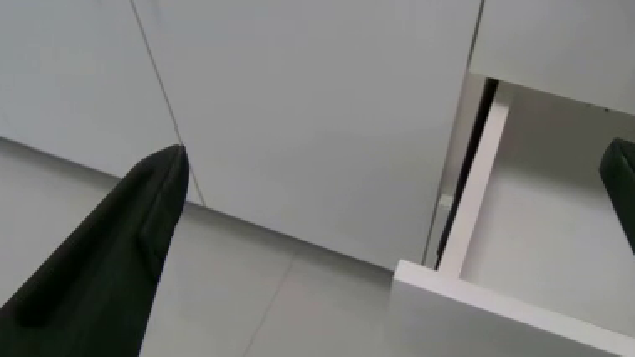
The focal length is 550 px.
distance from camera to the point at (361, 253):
83.8 cm
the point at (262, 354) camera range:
90.6 cm
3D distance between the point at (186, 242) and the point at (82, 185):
27.0 cm
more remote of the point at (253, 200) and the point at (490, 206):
the point at (253, 200)
